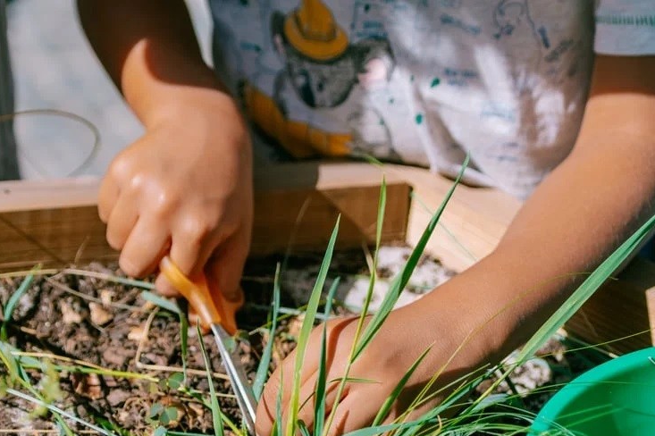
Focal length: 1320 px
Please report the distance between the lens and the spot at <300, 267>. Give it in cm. It's roughly 77.9 centimeters from the lens.
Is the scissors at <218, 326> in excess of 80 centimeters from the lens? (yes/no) No.
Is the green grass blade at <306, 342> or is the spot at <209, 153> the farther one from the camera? The spot at <209, 153> is the more distant one.
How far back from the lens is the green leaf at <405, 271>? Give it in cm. Depth: 55.4 centimeters.
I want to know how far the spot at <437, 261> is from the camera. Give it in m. Somewhere near 0.792 meters.
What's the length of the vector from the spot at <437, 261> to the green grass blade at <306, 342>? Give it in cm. The distance is about 25.2 centimeters.
